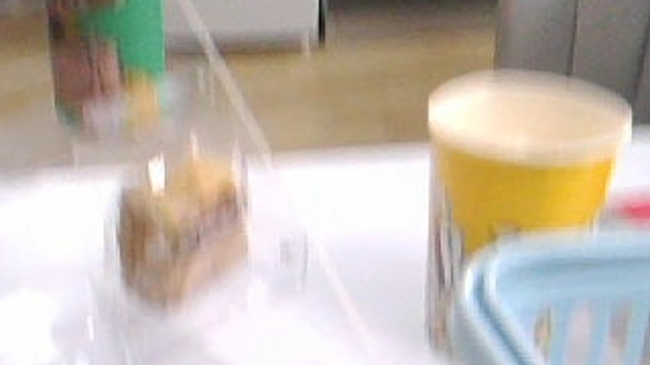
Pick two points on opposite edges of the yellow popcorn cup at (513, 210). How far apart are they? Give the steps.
Actual span ≈ 9.9 cm
Edge pixels: (430, 210), (598, 212)
Span in the image = √((598 - 430)² + (212 - 210)²) = 168 px
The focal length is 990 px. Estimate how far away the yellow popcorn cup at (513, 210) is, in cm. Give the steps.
Depth = focal length · actual span / span in the image = 990 · 9.9 / 168 = 58.3 cm
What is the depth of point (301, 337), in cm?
72.8
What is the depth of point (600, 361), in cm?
48.7
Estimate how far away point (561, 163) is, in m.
0.571
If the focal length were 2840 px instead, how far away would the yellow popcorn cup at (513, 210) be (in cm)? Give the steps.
Depth = focal length · actual span / span in the image = 2840 · 9.9 / 168 = 167.4 cm
